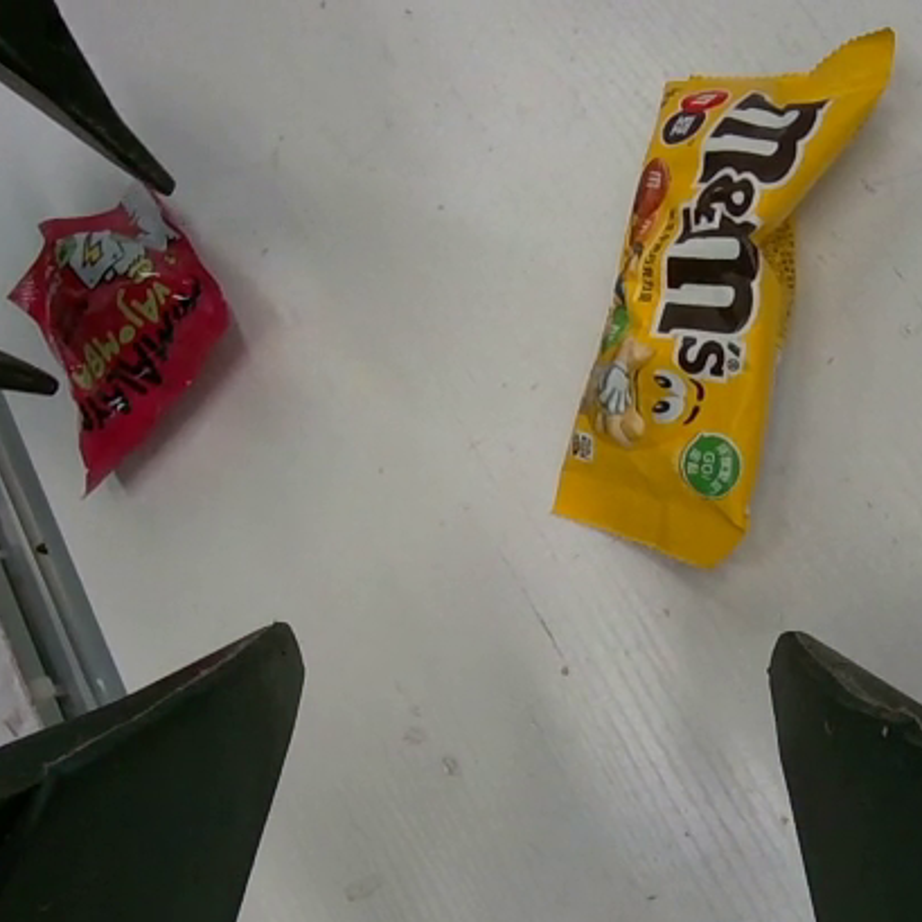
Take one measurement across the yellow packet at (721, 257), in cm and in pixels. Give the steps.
Physical size ≈ 12.5 cm
Endpoints: (633, 537), (778, 77)
Apparent size = √((778 − 633)² + (537 − 77)²) = 482 px
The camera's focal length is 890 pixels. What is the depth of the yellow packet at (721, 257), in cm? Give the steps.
Depth = focal length × physical size ÷ apparent size = 890 × 12.5 ÷ 482 = 23.1 cm
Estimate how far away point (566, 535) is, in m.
0.259
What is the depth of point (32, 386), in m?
0.292
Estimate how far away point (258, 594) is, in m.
0.301
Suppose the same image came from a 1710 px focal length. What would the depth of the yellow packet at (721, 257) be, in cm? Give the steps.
Depth = focal length × physical size ÷ apparent size = 1710 × 12.5 ÷ 482 = 44.3 cm
